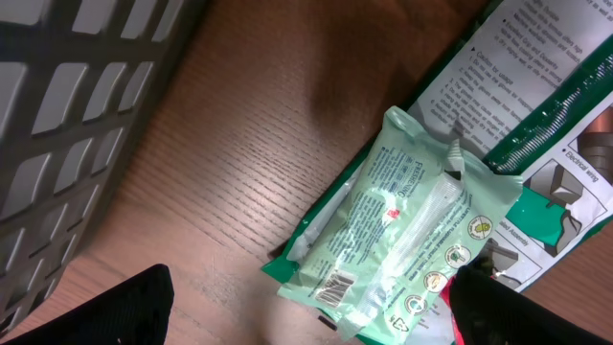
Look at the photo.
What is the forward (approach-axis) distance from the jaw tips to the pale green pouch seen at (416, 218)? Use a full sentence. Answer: To be level with the pale green pouch seen at (416, 218), the gripper must still advance 6.5 cm.
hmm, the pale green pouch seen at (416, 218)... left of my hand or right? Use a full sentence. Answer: Relative to the gripper, the pale green pouch seen at (416, 218) is on the right.
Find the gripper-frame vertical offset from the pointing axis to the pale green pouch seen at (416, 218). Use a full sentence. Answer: In the gripper frame, the vertical correction needed to align with the pale green pouch seen at (416, 218) is 2.1 cm down.
